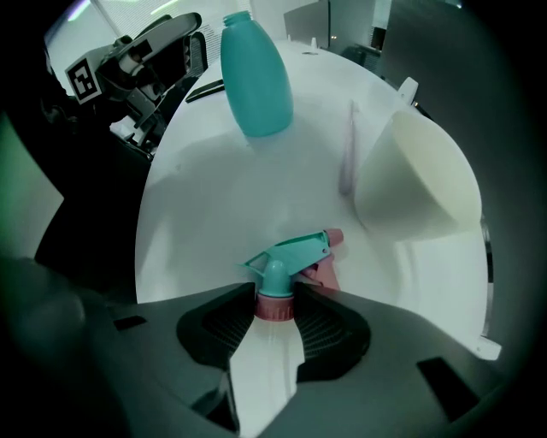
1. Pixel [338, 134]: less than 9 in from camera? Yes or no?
yes
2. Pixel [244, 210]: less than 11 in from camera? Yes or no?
yes
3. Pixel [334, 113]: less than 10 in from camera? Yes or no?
yes
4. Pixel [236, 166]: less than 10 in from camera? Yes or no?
yes
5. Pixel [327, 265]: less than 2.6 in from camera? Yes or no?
no
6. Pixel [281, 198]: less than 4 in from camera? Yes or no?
no
